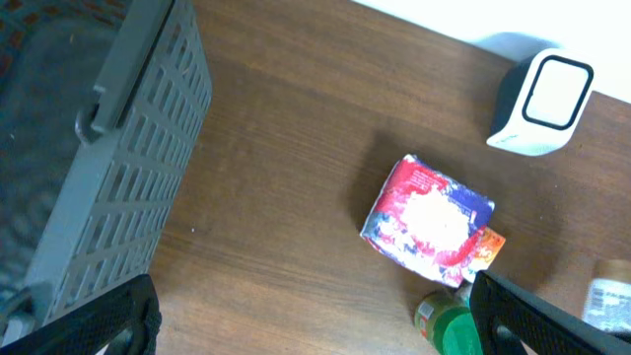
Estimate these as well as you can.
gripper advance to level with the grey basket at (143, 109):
143 millimetres.
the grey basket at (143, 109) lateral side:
Left.
